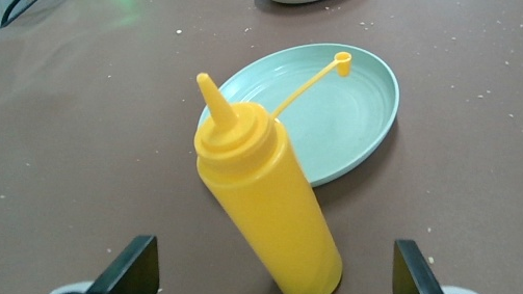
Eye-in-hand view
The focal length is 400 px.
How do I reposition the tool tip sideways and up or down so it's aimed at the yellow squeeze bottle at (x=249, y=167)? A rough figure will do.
left 1 centimeter and up 3 centimeters
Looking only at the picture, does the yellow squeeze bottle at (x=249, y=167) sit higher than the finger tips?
yes
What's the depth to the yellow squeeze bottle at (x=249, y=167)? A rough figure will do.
18 centimeters
